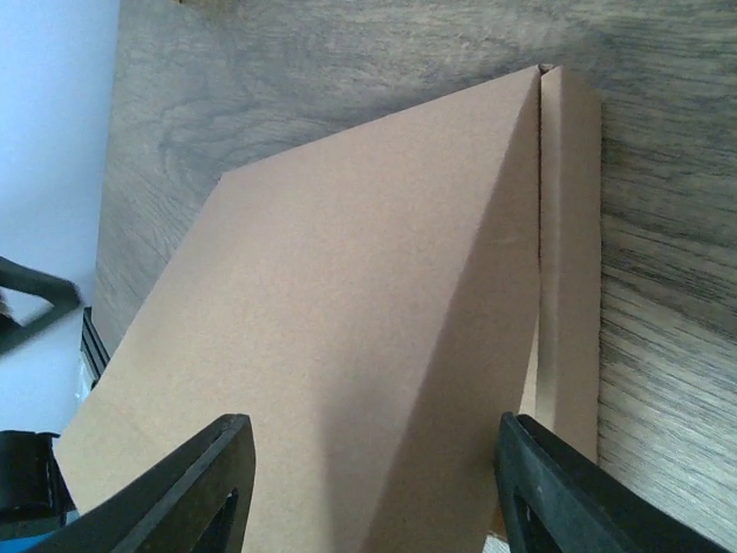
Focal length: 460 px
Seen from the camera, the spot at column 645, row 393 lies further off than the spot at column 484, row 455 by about 3.5 cm.
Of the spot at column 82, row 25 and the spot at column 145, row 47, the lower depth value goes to the spot at column 145, row 47.
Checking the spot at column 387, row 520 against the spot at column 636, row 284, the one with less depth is the spot at column 387, row 520.
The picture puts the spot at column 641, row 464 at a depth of 13.1 cm.
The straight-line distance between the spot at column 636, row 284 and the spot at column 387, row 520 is 10.0 cm.
